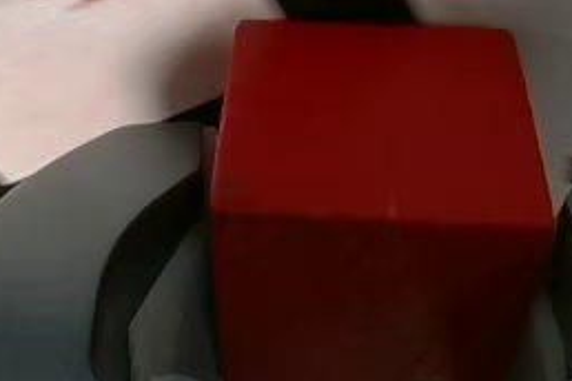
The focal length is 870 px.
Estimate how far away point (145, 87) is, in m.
0.139
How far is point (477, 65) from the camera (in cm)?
11.4
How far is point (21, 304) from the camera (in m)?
0.087
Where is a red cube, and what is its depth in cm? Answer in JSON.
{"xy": [382, 207], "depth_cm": 9.6}
